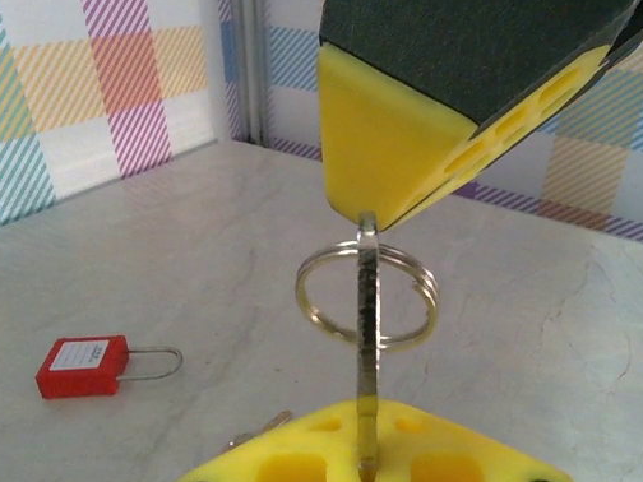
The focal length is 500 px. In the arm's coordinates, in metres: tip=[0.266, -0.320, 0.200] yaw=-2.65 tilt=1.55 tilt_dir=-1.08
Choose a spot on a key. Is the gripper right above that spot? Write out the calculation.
Key: pixel (368, 367)
Going straight down, the gripper lands at: (368, 430)
Error right in the picture ~ -0.002 m
Error up in the picture ~ -0.012 m, ignoring height (the point only appears above the landing spot because of the viewpoint)
Picture right, in the arm's axes = (cos(yaw), sin(yaw)) = (cos(-2.65), sin(-2.65)) = (-0.882, -0.472)
Picture up, in the arm's axes = (-sin(yaw), cos(yaw)) = (0.472, -0.882)
Move = error right * picture right + error up * picture up = -0.002 * (-0.882, -0.472) + (-0.012) * (0.472, -0.882) = (-0.004, 0.012) m
New position = tip + move = (0.266, -0.320) + (-0.004, 0.012) = (0.262, -0.308) m
Distance to move = sqrt((-0.004)**2 + 0.012**2) = 0.013 m
Lined up (within 0.02 m)? 0.013 < 0.02, so yes
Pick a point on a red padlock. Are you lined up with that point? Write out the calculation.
Red padlock: pixel (83, 366)
Going straight down, the gripper lands at: (368, 430)
Error right in the picture ~ -0.176 m
Error up in the picture ~ 0.184 m
Picture right, in the arm's axes = (cos(yaw), sin(yaw)) = (cos(-2.65), sin(-2.65)) = (-0.882, -0.472)
Picture up, in the arm's axes = (-sin(yaw), cos(yaw)) = (0.472, -0.882)
Move = error right * picture right + error up * picture up = -0.176 * (-0.882, -0.472) + 0.184 * (0.472, -0.882) = (0.242, -0.079) m
New position = tip + move = (0.266, -0.320) + (0.242, -0.079) = (0.508, -0.399) m
Distance to move = sqrt(0.242**2 + (-0.079)**2) = 0.255 m
Lined up (within 0.02 m)? 0.255 >= 0.02, so no
